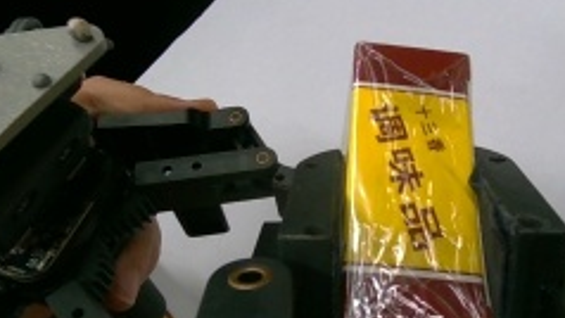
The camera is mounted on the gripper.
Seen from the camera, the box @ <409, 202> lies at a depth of 3 inches.
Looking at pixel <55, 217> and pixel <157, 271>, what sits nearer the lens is pixel <55, 217>.
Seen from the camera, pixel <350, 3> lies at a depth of 17 inches.
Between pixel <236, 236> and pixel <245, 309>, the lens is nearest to pixel <245, 309>.
